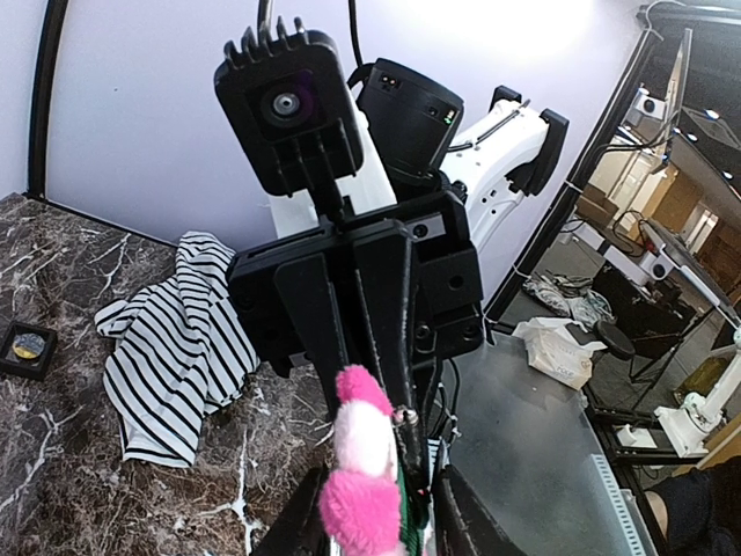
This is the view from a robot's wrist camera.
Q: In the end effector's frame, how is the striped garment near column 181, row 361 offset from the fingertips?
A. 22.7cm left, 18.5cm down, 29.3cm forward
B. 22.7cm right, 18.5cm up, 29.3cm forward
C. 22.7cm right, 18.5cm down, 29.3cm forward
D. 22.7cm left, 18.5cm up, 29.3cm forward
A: A. 22.7cm left, 18.5cm down, 29.3cm forward
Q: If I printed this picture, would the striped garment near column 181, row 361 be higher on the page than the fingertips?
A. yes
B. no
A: A. yes
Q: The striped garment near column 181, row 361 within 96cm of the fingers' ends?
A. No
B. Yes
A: B. Yes
